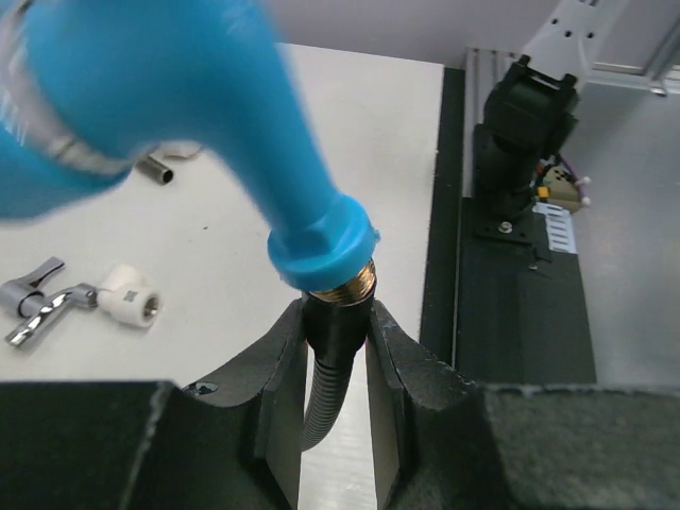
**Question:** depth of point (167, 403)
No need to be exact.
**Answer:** Roughly 37 mm.

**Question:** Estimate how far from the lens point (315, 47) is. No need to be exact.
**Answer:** It's 741 mm away.

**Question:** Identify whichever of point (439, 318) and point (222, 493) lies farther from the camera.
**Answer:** That's point (439, 318).

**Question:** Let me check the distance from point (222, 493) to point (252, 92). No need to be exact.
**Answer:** Best guess: 60 mm.

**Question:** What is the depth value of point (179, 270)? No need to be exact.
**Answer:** Roughly 439 mm from the viewpoint.

